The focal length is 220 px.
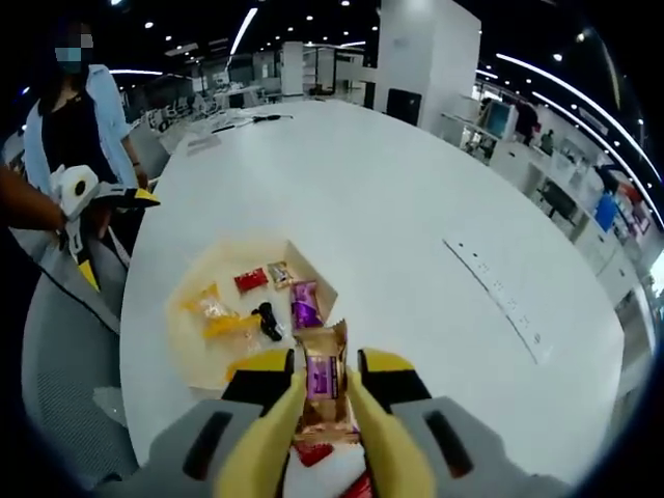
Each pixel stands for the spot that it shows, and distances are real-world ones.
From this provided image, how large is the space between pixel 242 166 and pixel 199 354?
1.639 feet

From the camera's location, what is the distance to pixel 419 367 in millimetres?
215

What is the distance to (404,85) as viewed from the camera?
2.065 meters

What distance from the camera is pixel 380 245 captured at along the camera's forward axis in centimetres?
34.6

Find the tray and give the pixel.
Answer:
(193,358)

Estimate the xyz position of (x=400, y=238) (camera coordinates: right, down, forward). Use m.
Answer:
(0.125, -0.028, 0.360)

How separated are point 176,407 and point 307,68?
6.740 m

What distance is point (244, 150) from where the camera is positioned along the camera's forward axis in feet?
2.048

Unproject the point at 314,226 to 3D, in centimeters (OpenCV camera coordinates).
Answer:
(-2.3, -4.7, 37.1)

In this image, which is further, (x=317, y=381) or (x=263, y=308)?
(x=263, y=308)

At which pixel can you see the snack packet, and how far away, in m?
[323,394], 0.100 m

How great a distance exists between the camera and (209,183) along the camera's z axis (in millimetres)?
481

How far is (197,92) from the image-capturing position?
3709mm

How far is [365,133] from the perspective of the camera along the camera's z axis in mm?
766

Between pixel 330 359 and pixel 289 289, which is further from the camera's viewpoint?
pixel 289 289

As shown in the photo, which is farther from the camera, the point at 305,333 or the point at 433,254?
the point at 433,254

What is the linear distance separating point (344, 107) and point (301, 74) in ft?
16.311

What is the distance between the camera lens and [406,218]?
1.303ft

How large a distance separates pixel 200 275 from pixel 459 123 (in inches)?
135.29
